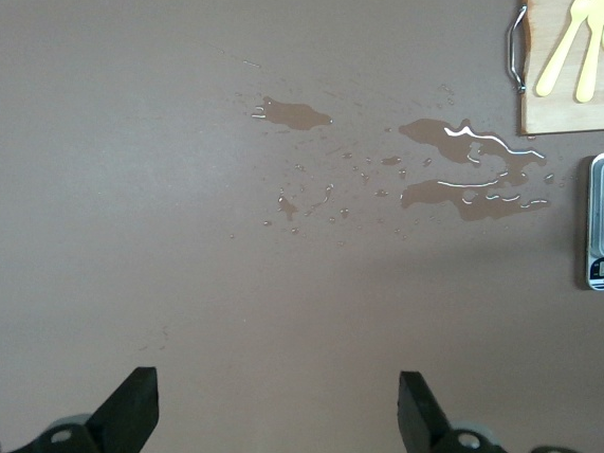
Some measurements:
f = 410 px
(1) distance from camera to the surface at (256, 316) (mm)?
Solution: 640 mm
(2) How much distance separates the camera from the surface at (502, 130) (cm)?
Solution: 59.8 cm
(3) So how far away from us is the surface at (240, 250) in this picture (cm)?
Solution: 62.7 cm
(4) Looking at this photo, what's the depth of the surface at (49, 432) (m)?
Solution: 0.109 m
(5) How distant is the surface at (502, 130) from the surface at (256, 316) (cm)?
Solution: 46.3 cm
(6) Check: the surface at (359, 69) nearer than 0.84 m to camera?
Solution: Yes
